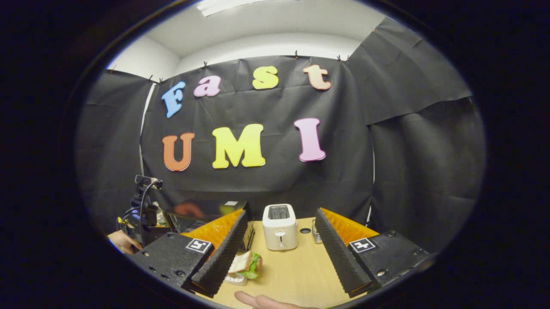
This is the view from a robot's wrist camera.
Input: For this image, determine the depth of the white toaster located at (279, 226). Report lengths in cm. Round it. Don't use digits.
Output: Forty-one centimetres
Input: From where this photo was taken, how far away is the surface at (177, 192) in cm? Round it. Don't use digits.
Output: Eighty-two centimetres
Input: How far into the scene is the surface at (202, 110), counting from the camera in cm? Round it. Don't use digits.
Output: Eighty-seven centimetres
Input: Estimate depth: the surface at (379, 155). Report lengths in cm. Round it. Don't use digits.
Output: Sixty-nine centimetres
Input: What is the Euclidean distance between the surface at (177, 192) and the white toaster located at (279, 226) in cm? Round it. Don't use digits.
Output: Eighty-eight centimetres
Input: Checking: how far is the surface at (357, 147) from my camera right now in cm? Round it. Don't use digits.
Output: Eighty centimetres
